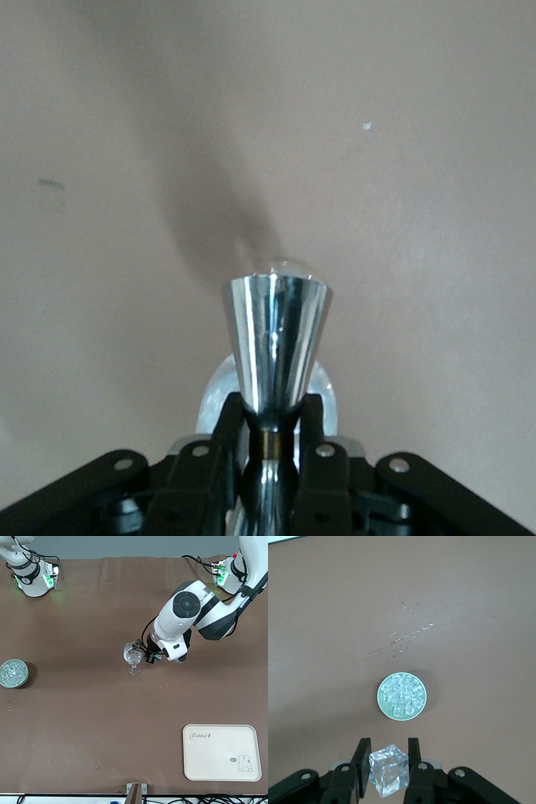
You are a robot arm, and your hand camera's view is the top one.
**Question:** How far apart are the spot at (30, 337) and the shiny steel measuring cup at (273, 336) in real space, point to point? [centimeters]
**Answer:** I get 35.4cm.

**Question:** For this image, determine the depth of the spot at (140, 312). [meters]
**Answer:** Estimated at 0.392m.

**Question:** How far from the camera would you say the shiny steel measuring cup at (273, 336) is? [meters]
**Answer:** Roughly 0.140m from the viewpoint.

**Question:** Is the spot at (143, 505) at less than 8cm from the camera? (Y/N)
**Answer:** N

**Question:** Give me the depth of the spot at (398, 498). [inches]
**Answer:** Approximately 4.0in.

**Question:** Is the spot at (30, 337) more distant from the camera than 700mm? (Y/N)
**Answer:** N

